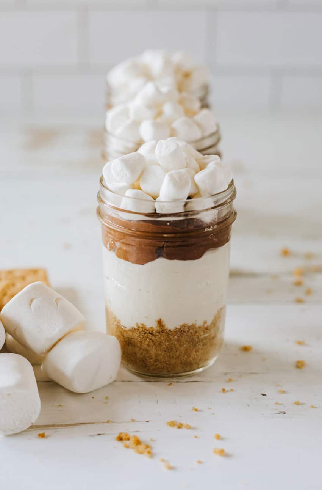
will need to grip the large marshmallow near [83, 361], how wide is it
Approximately 3.3 cm
Determine whether the dessert in jar near [166, 257] is wider than 5.2 cm. (yes/no)
Yes
Tell me the actual length of the dessert in jar near [166, 257].
Approximately 12.8 cm
What is the longest measurement of the chocolate layer near [164, 238]?
Approximately 6.8 cm
Let me know the depth of the chocolate layer near [164, 238].
Approximately 47.4 cm
how far between the white cream layer near [166, 288] and the dessert in jar near [166, 257]
Approximately 1.9 cm
